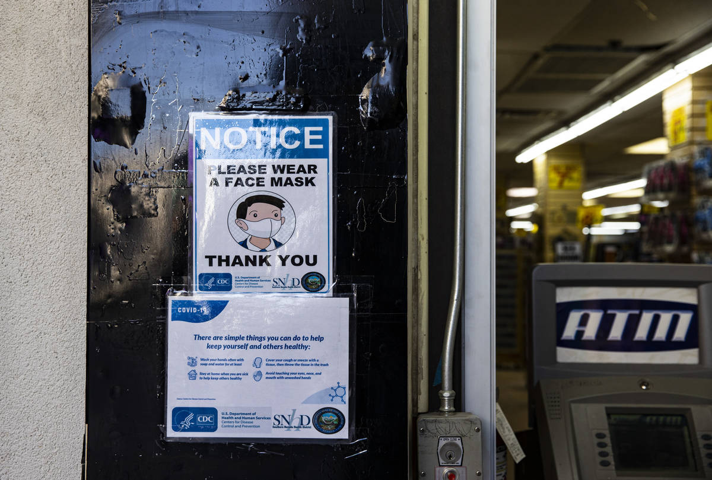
Operator: Need depth of the atm screen from the camera. Tell me briefly.
Robot: Somewhere near 1.93 metres.
Operator: Say the depth of the spot at 347,227. Answer in a sentence.
Robot: It's 1.69 metres away.
Operator: Is the spot at 216,98 less than 1 metre out from the lens?
Robot: No
Operator: Tell me the distance between the camera and the spot at 52,158. Tell me briefly.
Robot: 1.76 metres.
Operator: Can you estimate how far the atm screen at 651,443 is from the spot at 52,158? Tell me briefly.
Robot: Roughly 1.36 metres in a straight line.
Operator: The spot at 35,295 to the spot at 216,98, how far? Answer in a sentence.
Robot: They're about 0.52 metres apart.
